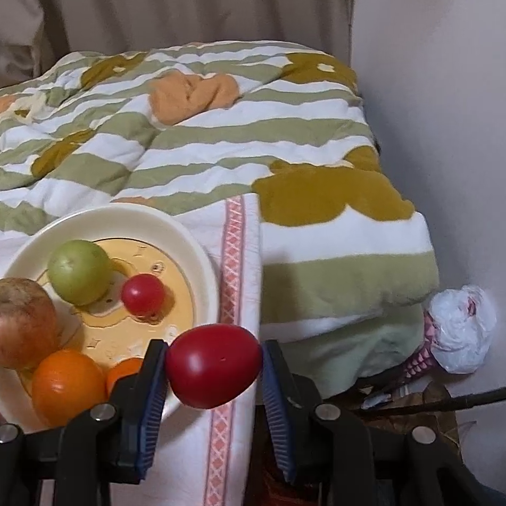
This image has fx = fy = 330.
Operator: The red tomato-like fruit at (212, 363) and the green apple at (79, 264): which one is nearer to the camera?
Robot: The red tomato-like fruit
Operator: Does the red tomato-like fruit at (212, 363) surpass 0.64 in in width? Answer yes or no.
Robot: Yes
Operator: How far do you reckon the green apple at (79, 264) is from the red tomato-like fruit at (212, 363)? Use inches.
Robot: Roughly 6.1 in
